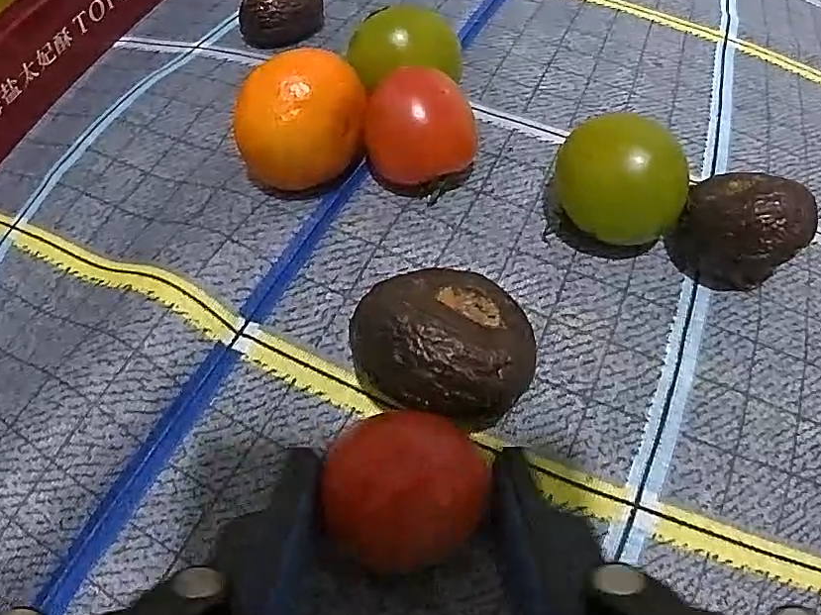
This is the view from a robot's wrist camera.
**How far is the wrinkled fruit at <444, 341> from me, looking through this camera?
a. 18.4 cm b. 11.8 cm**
b

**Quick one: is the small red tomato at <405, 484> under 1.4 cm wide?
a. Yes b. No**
b

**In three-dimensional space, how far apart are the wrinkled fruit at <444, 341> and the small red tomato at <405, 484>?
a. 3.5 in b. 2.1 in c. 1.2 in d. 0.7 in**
c

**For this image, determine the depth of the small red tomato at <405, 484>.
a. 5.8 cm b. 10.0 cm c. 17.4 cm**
b

